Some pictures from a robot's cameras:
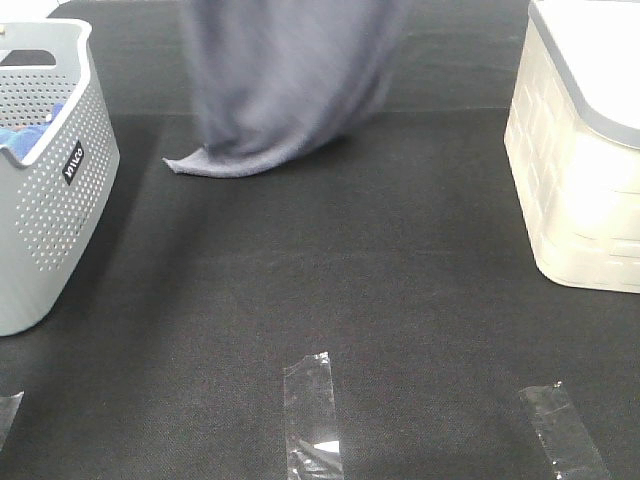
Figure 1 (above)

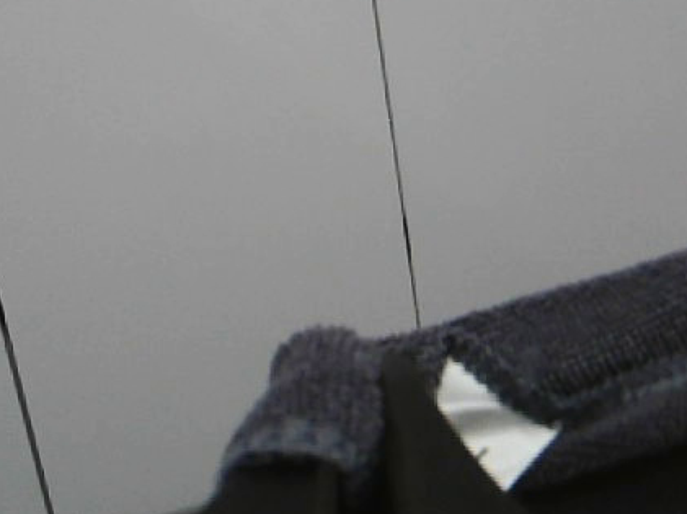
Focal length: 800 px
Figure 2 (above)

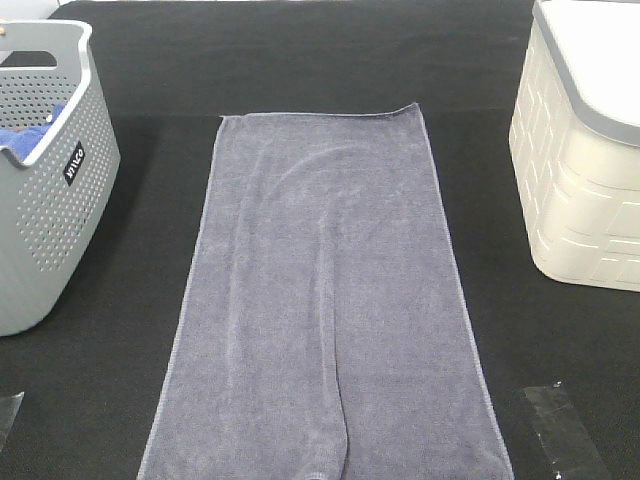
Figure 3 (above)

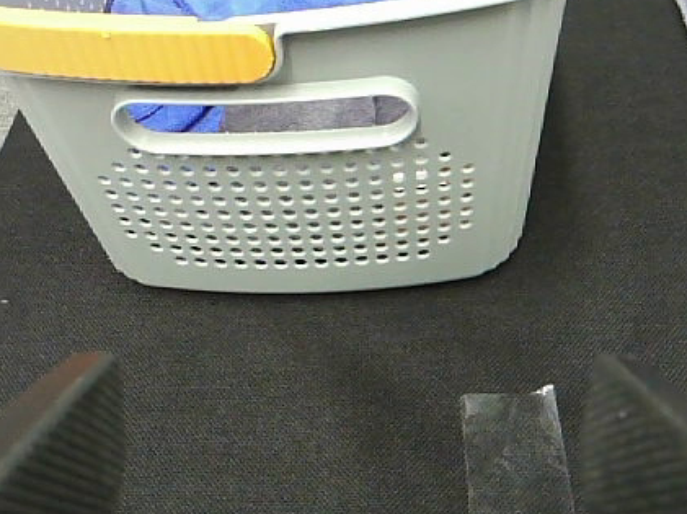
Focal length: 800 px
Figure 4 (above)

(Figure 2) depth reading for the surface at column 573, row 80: 92.4cm
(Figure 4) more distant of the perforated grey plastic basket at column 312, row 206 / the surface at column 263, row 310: the surface at column 263, row 310
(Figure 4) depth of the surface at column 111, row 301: 44.2cm
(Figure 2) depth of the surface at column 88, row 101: 72.4cm
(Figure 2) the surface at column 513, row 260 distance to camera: 94.0cm
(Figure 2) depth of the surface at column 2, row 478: 77.4cm
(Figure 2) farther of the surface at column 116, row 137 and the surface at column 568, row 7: the surface at column 568, row 7
